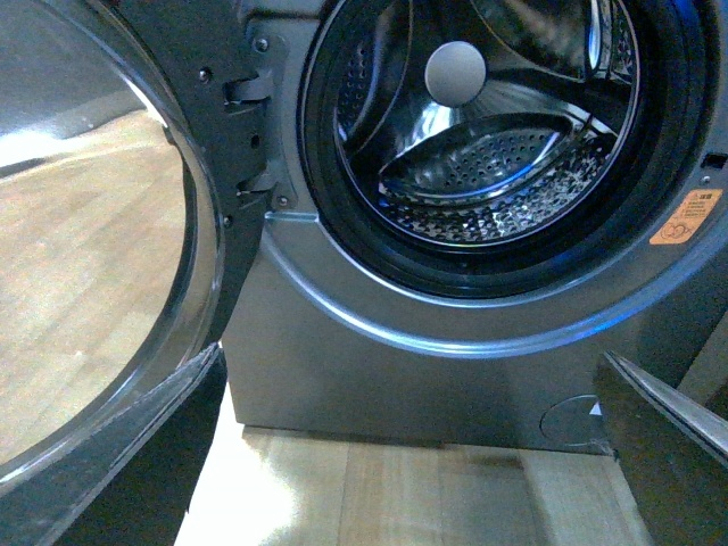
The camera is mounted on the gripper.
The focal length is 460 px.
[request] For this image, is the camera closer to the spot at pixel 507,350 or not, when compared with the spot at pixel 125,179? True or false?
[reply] false
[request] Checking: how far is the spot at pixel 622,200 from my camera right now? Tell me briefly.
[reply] About 47.4cm.
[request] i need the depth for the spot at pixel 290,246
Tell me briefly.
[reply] I'd estimate 50.4cm.
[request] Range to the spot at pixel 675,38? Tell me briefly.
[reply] The spot at pixel 675,38 sits about 37.5cm away.
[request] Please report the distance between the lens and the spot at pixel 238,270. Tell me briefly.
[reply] That's 43.0cm.
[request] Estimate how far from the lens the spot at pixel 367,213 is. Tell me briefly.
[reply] I'd say 54.8cm.
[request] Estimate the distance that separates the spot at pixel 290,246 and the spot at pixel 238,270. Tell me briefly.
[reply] They're about 8.7cm apart.
